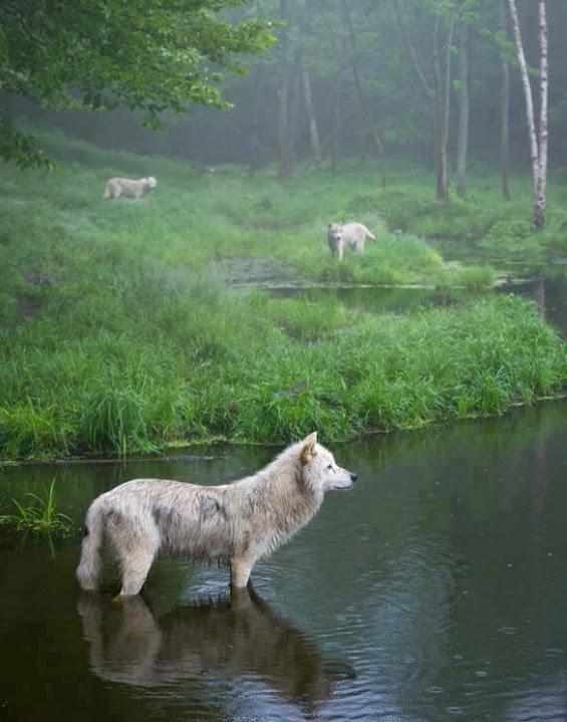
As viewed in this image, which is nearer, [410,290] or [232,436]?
[232,436]

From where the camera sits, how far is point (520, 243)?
35.2 metres

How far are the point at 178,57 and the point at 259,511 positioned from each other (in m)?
11.3

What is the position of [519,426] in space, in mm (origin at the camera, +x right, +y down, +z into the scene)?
(2964, 820, 14008)

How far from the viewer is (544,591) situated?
8500mm

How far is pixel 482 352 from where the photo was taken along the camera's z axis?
15547 mm

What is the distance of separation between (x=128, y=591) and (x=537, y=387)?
8903mm

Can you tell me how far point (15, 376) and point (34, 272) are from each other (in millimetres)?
7632

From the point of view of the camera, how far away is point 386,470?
12086 millimetres

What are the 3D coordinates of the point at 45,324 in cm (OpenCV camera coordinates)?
(-349, -53, 1638)

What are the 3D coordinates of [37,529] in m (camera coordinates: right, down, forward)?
(-2.15, 1.48, 9.77)

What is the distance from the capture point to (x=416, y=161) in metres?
48.6

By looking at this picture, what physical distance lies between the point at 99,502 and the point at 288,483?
1.44 m

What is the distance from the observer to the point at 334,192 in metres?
41.9

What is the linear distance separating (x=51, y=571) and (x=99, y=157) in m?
35.4

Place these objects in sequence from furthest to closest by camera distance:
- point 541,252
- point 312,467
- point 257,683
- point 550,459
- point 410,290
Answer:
point 541,252 > point 410,290 > point 550,459 > point 312,467 > point 257,683

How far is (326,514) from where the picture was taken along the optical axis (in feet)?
34.5

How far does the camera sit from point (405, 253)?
2817cm

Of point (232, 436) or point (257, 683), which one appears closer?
point (257, 683)

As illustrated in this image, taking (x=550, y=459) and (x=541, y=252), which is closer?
(x=550, y=459)

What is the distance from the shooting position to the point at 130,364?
1470cm

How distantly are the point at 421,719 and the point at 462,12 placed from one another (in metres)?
37.0

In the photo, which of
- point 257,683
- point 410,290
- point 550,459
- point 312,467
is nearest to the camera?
point 257,683
